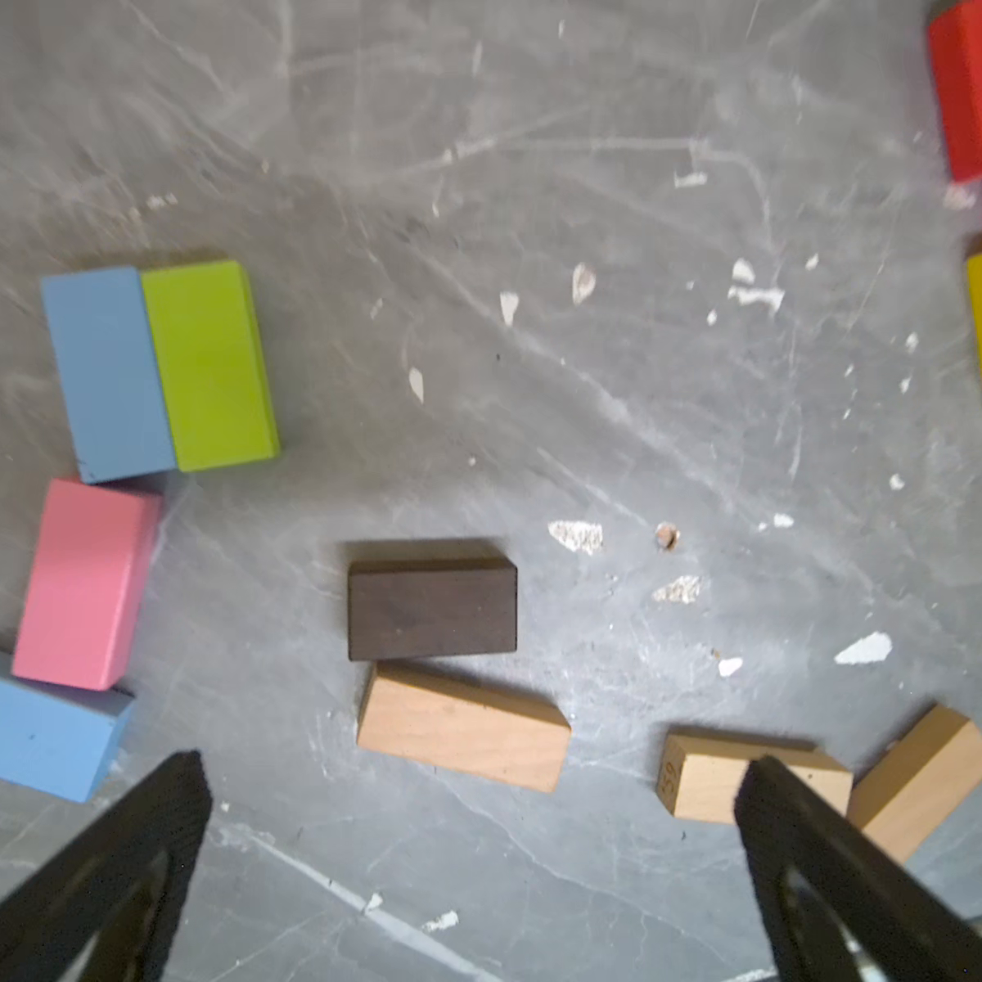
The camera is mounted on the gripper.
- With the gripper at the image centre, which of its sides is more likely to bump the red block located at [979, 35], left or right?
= right
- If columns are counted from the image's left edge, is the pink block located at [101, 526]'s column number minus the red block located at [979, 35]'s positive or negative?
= negative
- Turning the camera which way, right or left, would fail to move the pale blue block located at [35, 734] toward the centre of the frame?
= right
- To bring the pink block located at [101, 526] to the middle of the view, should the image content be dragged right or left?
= right
